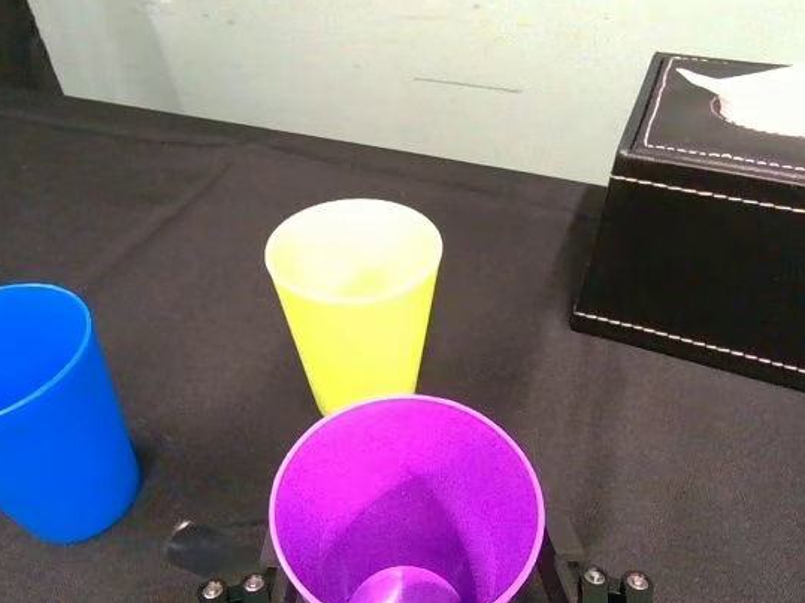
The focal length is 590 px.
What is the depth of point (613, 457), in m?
0.24
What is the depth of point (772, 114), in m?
0.24
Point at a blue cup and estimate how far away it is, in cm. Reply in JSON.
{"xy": [9, 409], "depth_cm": 16.0}
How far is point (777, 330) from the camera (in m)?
0.25
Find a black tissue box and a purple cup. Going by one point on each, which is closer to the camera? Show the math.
Black tissue box: pixel (734, 229), depth ≈ 22.8 cm
Purple cup: pixel (403, 511), depth ≈ 18.1 cm
Depths: 18.1 < 22.8
Closer to the camera: purple cup
